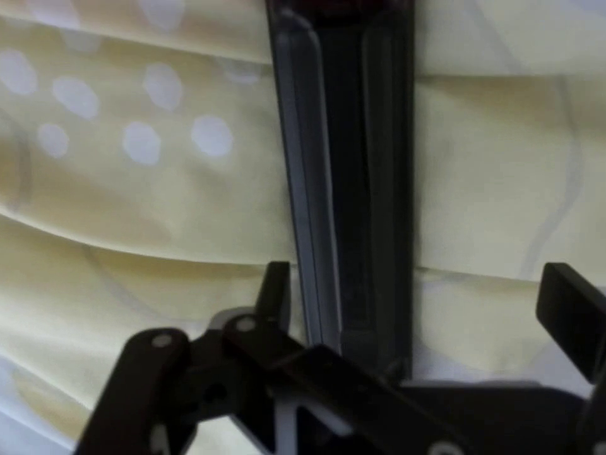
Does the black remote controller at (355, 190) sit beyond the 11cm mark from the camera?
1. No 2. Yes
2
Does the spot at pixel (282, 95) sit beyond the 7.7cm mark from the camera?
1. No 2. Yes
2
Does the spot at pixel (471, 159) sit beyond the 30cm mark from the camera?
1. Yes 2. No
2
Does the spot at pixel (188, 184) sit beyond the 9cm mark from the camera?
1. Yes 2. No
1
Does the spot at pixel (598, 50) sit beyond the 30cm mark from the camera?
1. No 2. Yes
1
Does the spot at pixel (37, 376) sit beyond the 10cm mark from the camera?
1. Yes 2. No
1
